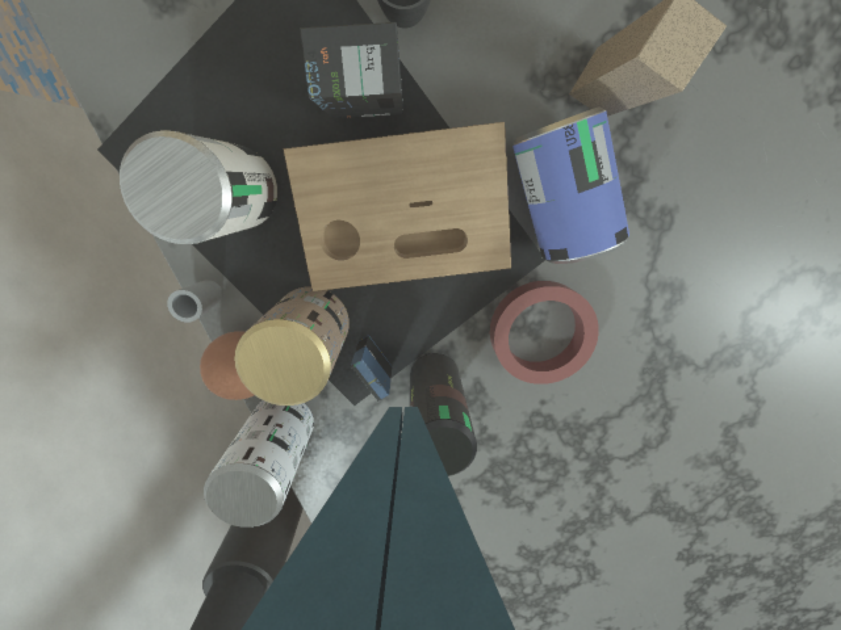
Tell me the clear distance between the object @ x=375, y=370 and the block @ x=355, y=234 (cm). 6.3
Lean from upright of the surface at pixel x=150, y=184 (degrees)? 90
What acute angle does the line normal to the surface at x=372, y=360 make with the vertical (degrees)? 89
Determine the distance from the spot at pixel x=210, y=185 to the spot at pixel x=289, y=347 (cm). 12.4
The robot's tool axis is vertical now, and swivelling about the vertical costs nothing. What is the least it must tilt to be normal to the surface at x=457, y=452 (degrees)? 0
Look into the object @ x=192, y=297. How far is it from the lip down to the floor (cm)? 4.3
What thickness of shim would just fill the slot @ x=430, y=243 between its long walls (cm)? 2.1
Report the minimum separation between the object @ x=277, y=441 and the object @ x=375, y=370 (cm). 9.0
